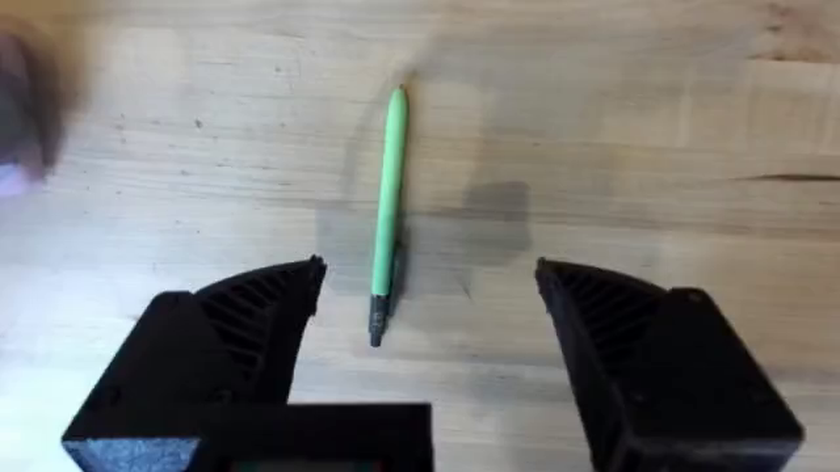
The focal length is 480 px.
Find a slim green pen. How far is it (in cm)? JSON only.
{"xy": [398, 105], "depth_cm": 25.1}
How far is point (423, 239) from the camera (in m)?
0.277
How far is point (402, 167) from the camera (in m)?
0.262
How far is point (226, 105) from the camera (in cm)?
26.1
